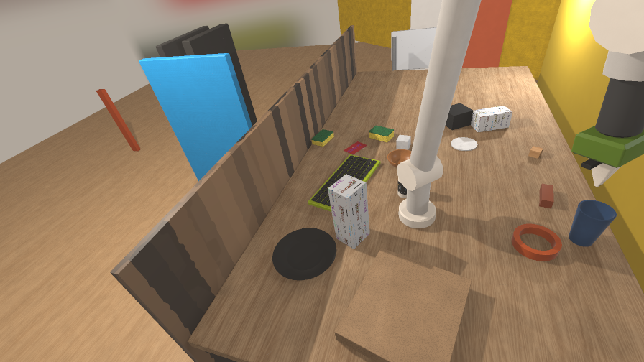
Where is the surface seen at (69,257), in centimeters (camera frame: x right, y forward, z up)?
(-168.5, 203.4, -51.0)

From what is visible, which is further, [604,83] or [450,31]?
[604,83]

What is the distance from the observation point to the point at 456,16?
50.5cm

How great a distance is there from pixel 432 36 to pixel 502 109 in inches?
43.71

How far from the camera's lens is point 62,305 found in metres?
1.730

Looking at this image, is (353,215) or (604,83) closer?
(353,215)

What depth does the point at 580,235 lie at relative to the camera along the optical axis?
739mm

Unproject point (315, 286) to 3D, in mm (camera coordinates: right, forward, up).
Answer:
(-17, 774, -269)

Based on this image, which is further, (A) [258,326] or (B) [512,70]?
(B) [512,70]

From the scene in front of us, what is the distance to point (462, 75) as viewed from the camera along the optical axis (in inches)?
66.46

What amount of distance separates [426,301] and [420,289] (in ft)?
0.096

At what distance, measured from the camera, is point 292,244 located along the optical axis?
2.914 feet

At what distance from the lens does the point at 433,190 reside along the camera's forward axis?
0.990m

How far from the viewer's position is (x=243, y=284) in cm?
81.0

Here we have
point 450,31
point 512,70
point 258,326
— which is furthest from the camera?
point 512,70

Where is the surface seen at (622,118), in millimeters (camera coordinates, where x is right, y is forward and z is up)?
(350, 355, 72)

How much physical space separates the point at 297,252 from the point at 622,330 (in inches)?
28.28

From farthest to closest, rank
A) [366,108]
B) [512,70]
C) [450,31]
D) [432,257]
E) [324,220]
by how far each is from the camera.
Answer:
[512,70] → [366,108] → [324,220] → [432,257] → [450,31]

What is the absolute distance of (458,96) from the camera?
148.9cm

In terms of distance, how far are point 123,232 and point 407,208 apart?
210.3cm

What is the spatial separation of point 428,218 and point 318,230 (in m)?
0.315

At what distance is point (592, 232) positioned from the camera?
0.715 meters

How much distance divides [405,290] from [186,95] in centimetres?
164.5
